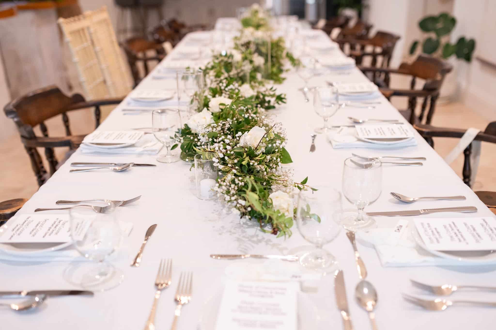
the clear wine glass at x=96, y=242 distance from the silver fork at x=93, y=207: 0.14 m
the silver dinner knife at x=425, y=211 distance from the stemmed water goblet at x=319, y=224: 0.32 m
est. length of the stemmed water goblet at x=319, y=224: 0.16 m
